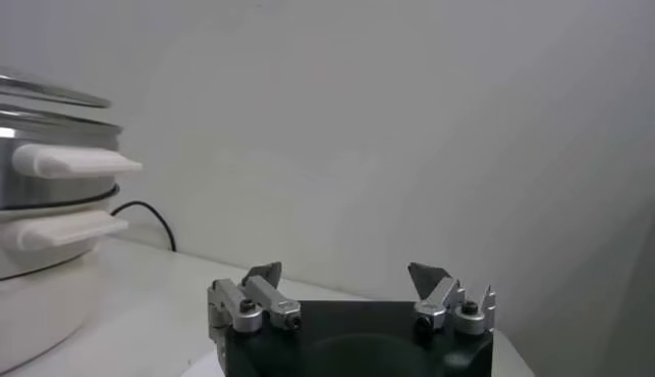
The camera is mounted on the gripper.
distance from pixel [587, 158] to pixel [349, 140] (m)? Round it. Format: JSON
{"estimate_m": 0.37}
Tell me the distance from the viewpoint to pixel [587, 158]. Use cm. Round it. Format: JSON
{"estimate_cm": 52}
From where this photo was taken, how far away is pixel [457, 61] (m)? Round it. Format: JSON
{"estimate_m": 0.53}
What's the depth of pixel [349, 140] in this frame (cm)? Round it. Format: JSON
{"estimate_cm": 57}
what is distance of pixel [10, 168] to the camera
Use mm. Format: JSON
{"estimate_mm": 246}
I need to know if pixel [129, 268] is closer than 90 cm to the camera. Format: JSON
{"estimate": true}
